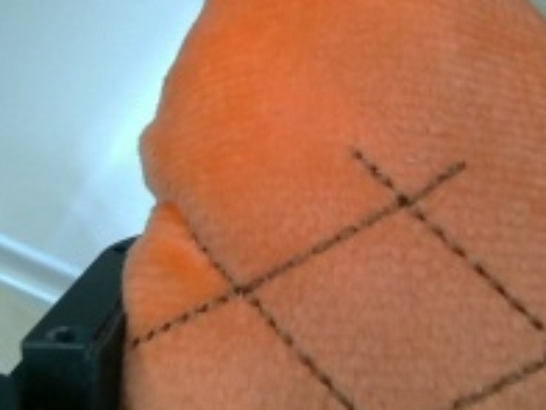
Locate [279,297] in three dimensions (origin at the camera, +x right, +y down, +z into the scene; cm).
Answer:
(0.1, 1.0, 6.7)

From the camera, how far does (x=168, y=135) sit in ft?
0.25

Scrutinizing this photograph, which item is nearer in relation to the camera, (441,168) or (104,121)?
(441,168)

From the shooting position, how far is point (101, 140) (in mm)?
317

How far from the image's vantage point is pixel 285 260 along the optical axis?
2.64 inches

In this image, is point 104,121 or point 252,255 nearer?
point 252,255

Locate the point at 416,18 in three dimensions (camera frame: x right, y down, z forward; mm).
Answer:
(16, -21, 69)

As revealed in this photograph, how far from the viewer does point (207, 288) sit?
7.0cm

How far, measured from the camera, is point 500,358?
6.3cm

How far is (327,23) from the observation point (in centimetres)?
7.1

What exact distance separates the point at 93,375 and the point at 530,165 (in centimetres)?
5.5

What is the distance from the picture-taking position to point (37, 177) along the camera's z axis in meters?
0.29

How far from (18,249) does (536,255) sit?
123 mm

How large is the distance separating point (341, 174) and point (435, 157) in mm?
11

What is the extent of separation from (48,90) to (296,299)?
9.87 inches

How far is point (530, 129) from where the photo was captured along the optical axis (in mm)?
68

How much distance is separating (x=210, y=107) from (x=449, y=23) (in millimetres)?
29

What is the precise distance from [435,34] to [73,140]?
264 mm

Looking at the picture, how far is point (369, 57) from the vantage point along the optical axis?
0.07 meters

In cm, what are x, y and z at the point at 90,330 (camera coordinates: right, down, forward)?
(-2.1, 1.5, 7.1)
